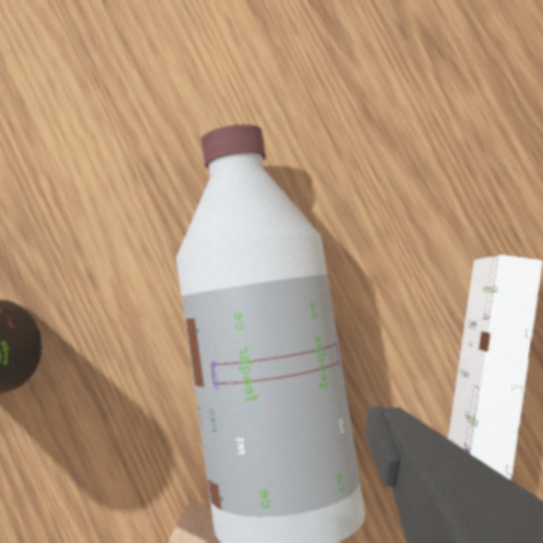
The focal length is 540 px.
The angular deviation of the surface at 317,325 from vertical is 40 degrees.
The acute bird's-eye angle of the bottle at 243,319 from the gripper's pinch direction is 82 degrees.
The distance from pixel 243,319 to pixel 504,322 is 5 in.
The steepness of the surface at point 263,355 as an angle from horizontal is 4 degrees.
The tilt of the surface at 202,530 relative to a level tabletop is 89 degrees.
